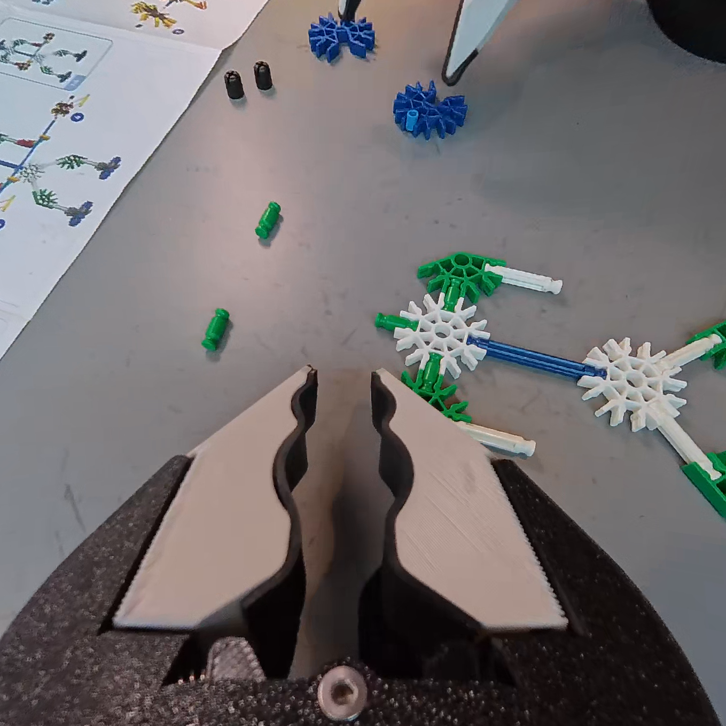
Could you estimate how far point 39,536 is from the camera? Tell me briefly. 14.1cm or so.
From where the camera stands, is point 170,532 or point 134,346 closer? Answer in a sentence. Point 170,532 is closest.
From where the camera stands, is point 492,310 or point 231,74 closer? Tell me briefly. Should be point 492,310.
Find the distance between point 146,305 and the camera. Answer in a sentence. It's roughly 18.9cm from the lens.
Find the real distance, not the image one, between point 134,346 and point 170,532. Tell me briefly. Somewhere around 12.8cm.
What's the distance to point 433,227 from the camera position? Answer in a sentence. Its depth is about 21.5cm.
